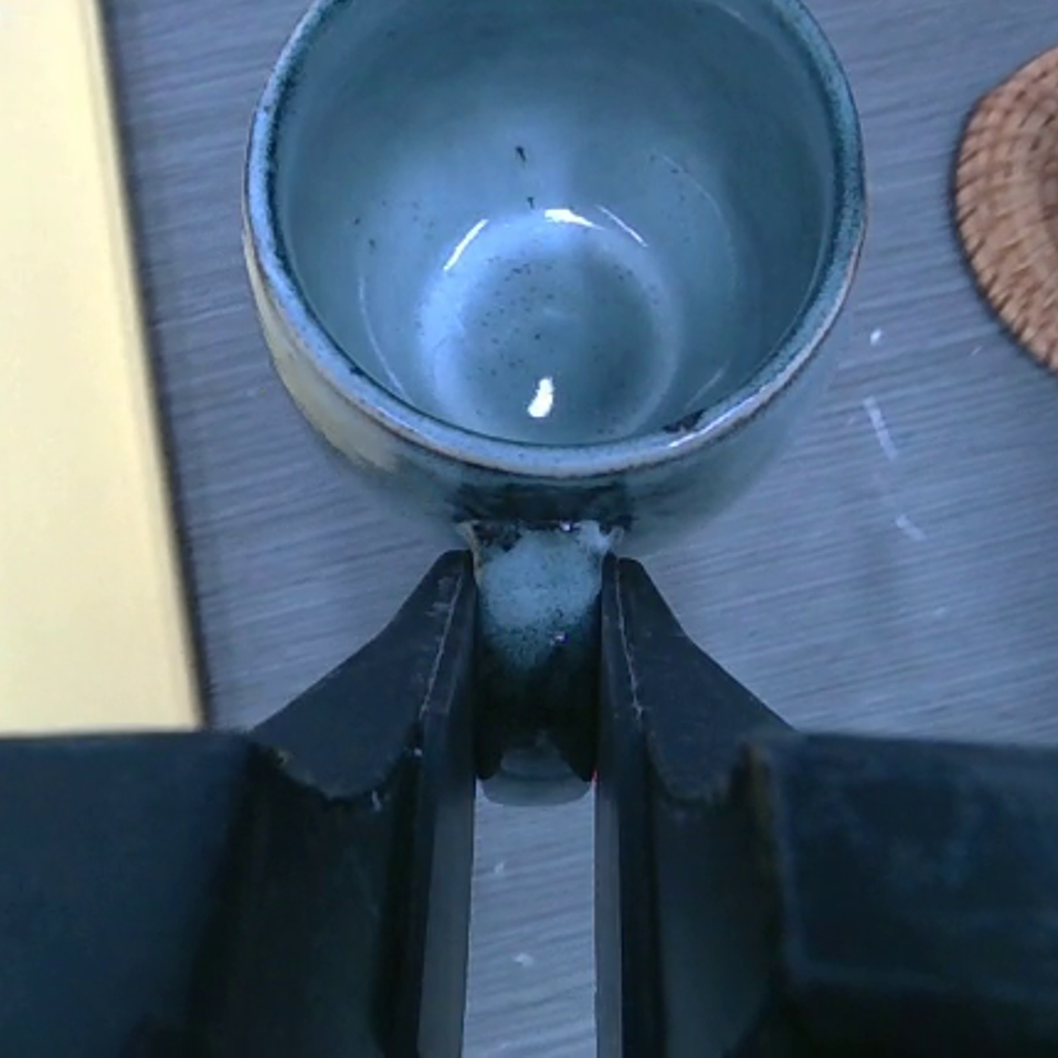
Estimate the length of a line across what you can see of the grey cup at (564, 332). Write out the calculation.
True size ≈ 7.7 cm
Opposite edges: (252, 146), (769, 454)
Apparent size = √((769 - 252)² + (454 - 146)²) = 602 px
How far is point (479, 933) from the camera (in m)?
0.230
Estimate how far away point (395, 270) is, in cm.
15.6
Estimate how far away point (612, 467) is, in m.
0.117
